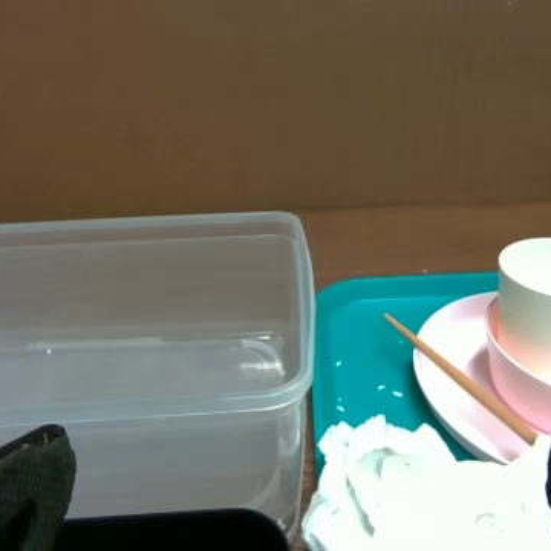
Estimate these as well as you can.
In the frame, are the jaws right or left of the pink plate at (453, 331)? Return JSON.
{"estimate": "left"}
gripper needs to avoid the napkin at (401, 498) — move left or right? Return JSON.
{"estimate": "left"}
i need to know: does the pink plate at (453, 331) go farther from the camera or closer to the camera when it's moved to the napkin at (401, 498)? Return JSON.
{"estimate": "closer"}
If the robot picked up the napkin at (401, 498), which way would it have to carry it in the image to reach the pink plate at (453, 331), down or up? Return JSON.
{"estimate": "up"}
